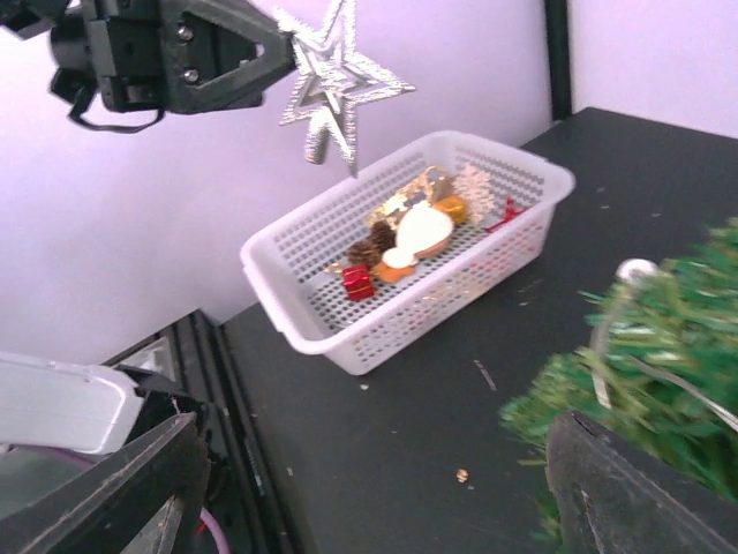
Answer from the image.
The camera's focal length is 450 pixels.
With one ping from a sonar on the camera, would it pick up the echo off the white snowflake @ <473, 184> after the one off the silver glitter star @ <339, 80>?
Yes

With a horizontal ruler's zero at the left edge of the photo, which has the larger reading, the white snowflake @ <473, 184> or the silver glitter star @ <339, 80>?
The white snowflake

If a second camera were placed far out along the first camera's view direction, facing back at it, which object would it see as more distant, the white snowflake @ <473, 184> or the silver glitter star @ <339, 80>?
The silver glitter star

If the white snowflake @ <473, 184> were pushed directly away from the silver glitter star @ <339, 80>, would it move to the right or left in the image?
Right

